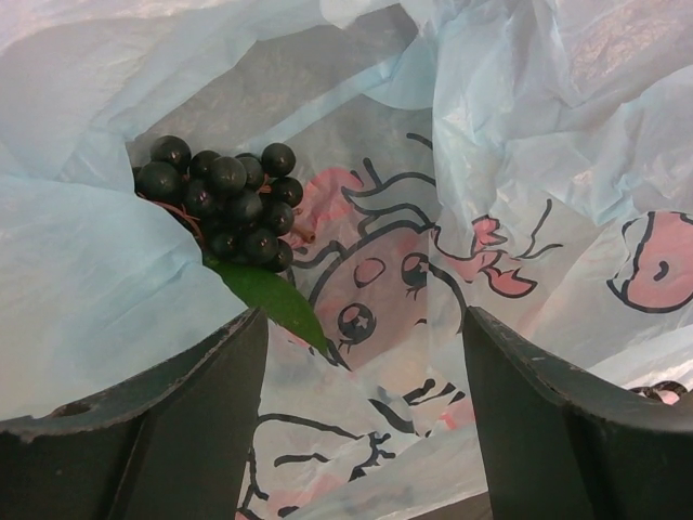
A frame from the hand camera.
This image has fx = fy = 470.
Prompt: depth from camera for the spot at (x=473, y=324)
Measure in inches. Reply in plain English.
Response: Relative to the camera, the spot at (x=473, y=324) sits at a depth of 5.2 in.

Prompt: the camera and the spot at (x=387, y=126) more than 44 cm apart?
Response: No

